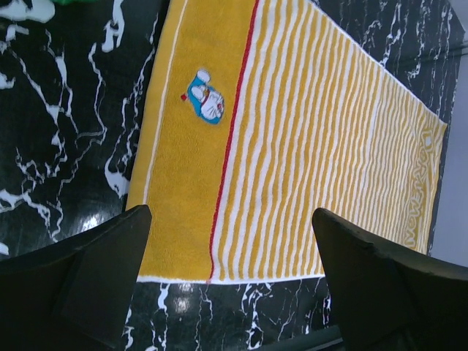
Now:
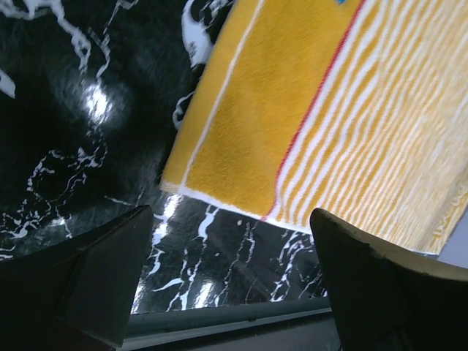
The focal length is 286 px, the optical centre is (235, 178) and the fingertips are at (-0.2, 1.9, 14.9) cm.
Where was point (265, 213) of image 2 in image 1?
[208, 277]
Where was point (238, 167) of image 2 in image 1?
[171, 252]
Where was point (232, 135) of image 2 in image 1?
[159, 232]
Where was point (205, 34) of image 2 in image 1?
[123, 176]
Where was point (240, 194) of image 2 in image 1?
[180, 269]
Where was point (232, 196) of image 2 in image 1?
[175, 272]
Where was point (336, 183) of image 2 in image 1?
[270, 236]
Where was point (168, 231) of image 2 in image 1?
[133, 311]
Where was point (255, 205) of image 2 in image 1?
[196, 274]
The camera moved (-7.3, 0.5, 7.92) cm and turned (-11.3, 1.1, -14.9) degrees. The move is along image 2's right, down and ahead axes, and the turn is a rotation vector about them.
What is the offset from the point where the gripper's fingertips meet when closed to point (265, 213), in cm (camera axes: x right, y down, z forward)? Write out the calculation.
In image 1: (208, 277)
Lens distortion: small
With the camera's turn undone = (208, 277) rotated by (11.3, -1.1, 14.9) degrees = (187, 208)
Shift in x = 187 - 265 = -78 px
Pixels from centre = 187 - 235 = -48 px
Depth = (focal length * move right - pixels from centre * move ahead) / shift = (286 * (-7.3) - (-48) * 7.92) / (-78) = (-2087.8 - (-380.16)) / (-78) = -1707.64 / (-78) = 21.9 cm
Right of the camera = (x - centre x) * depth / focal length = (265 - 235) * 21.9 / 286 = 2.3 cm
Down from the camera = (y - centre y) * depth / focal length = (213 - 178) * 21.9 / 286 = 2.7 cm
Offset = (right, down, depth) - fingertips = (2.3, 2.7, 21.9) - (-0.2, 1.9, 14.9) = (2.5, 0.8, 7.0) cm
Is that point where the fingertips would close? no
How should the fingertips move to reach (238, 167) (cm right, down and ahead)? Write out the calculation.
In image 1: (171, 252)
Lens distortion: small
With the camera's turn undone = (171, 252) rotated by (11.3, -1.1, 14.9) degrees = (158, 176)
Shift in x = 158 - 238 = -80 px
Pixels from centre = 158 - 235 = -77 px
Depth = (focal length * move right - pixels from centre * move ahead) / shift = (286 * (-7.3) - (-77) * 7.92) / (-80) = (-2087.8 - (-609.84)) / (-80) = -1477.96 / (-80) = 18.5 cm
Right of the camera = (x - centre x) * depth / focal length = (238 - 235) * 18.5 / 286 = 0.2 cm
Down from the camera = (y - centre y) * depth / focal length = (167 - 178) * 18.5 / 286 = -0.7 cm
Offset = (right, down, depth) - fingertips = (0.2, -0.7, 18.5) - (-0.2, 1.9, 14.9) = (0.4, -2.6, 3.6) cm
Is that point where the fingertips would close? no
